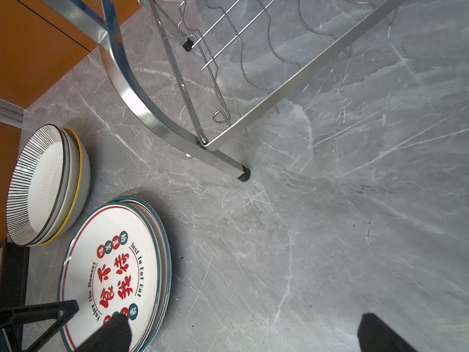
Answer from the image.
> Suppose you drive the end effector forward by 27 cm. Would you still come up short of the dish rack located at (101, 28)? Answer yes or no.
no
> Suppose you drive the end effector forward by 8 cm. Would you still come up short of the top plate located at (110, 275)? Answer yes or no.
yes
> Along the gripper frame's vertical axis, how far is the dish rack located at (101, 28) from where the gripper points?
The up/down move of the end effector in its own frame that lines it up with the dish rack located at (101, 28) is 11.6 cm up.
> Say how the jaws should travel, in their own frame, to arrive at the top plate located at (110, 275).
In the tool frame, the offset from the fingertips to the top plate located at (110, 275) is 20.0 cm left, 15.1 cm down and 18.0 cm forward.
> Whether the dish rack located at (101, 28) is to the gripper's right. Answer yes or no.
no
